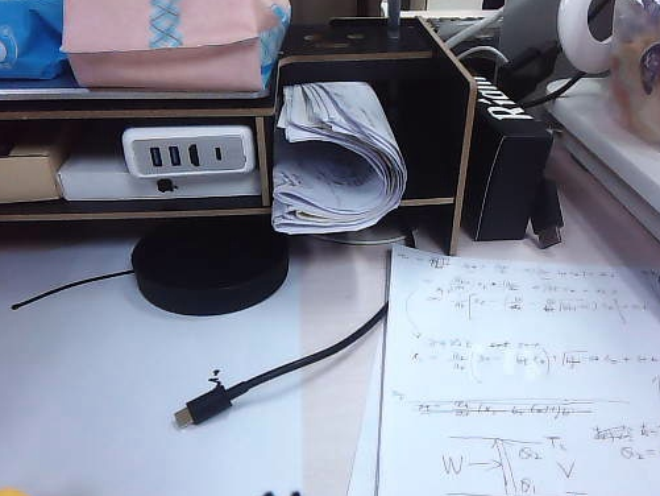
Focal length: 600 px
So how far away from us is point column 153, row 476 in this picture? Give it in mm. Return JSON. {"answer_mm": 261}
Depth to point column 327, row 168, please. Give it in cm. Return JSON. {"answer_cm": 37.9}
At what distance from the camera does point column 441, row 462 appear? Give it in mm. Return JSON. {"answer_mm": 263}
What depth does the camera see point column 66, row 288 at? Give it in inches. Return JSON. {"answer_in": 15.2}
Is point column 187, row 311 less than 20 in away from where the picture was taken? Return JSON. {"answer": true}
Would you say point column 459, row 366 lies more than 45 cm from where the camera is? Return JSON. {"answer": false}
